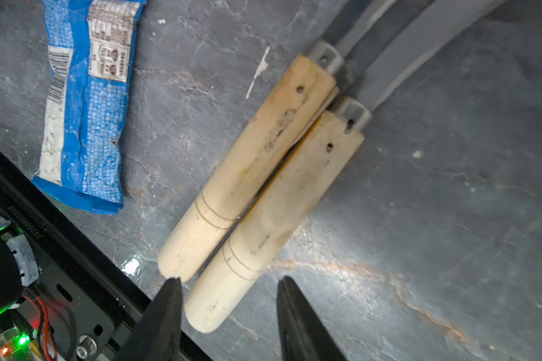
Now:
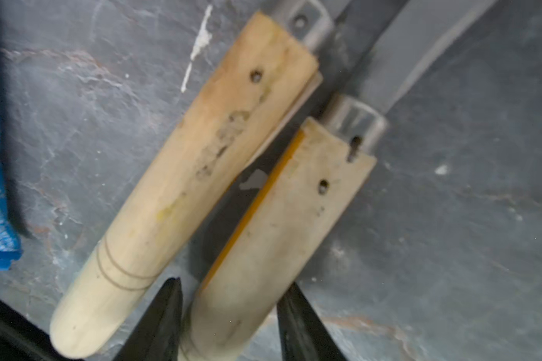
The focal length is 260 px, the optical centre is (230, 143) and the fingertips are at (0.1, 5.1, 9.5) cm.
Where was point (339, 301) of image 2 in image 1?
[348, 252]
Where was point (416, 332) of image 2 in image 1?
[406, 279]
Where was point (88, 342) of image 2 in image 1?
[186, 268]
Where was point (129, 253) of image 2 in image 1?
[219, 200]
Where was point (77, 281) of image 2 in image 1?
[180, 222]
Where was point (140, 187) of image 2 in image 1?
[229, 156]
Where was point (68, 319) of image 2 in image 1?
[174, 250]
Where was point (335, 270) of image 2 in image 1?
[345, 227]
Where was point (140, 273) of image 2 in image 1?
[225, 215]
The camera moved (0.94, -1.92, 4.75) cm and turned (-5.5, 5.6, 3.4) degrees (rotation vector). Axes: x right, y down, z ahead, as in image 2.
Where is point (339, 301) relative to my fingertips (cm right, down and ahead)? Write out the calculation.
In image 1: (348, 252)
Lens distortion: small
Corrected for the turn = (348, 252) rotated by (5.5, -5.6, -3.4) degrees = (320, 214)
Shift in y = 214 − 301 = -87 px
Pixels from centre = 214 − 143 = 71 px
Depth = (focal length × move down − pixels from centre × move ahead) / shift = (260 × (-1.92) − 71 × 4.75) / (-87) = (-499.2 − 337.25) / (-87) = -836.45 / (-87) = 9.6 cm
Right of the camera ≈ 4.1 cm
Down from the camera ≈ 5.5 cm
From the fingertips = (right, down, depth) − fingertips = (4.1, 5.5, 9.6) − (0.1, 5.1, 9.5) = (4.0, 0.4, 0.1) cm
Between the fingers? maybe
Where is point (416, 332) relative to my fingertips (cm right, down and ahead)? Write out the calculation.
In image 1: (406, 279)
Lens distortion: small
Corrected for the turn = (406, 279) rotated by (5.5, -5.6, -3.4) degrees = (371, 233)
Shift in y = 233 − 332 = -99 px
Pixels from centre = 233 − 143 = 90 px
Depth = (focal length × move down − pixels from centre × move ahead) / shift = (260 × (-1.92) − 90 × 4.75) / (-99) = (-499.2 − 427.5) / (-99) = -926.7 / (-99) = 9.4 cm
Right of the camera ≈ 6.7 cm
Down from the camera ≈ 6.4 cm
From the fingertips = (right, down, depth) − fingertips = (6.7, 6.4, 9.4) − (0.1, 5.1, 9.5) = (6.6, 1.3, -0.1) cm
Between the fingers? no
